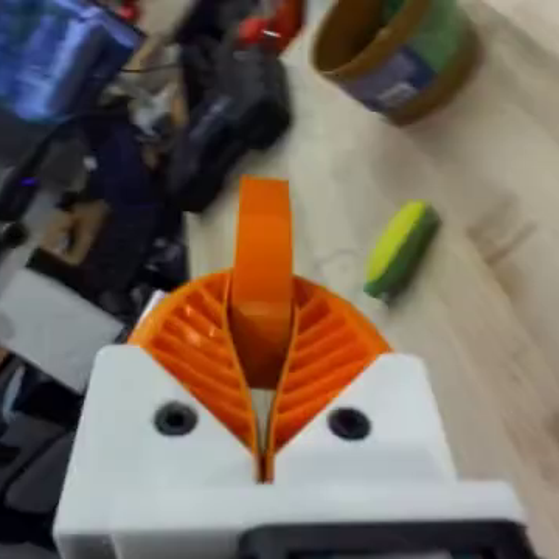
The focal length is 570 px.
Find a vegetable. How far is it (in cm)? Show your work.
Pixel: (402, 247)
Opposite edges: (376, 297), (424, 201)
Span in the image = √((424 − 376)² + (297 − 201)²) = 107 px
Physical span ≈ 9.3 cm
Depth = focal length × physical span / span in the image = 570 × 9.3 / 107 = 49.5 cm
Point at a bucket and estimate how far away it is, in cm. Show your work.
Pixel: (395, 56)
Opposite edges: (312, 62), (475, 62)
Span in the image = 475 − 312 = 163 px
Physical span ≈ 15.8 cm
Depth = focal length × physical span / span in the image = 570 × 15.8 / 163 = 55.3 cm
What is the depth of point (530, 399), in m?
0.36
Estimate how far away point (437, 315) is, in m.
0.45
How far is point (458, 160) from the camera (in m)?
0.52
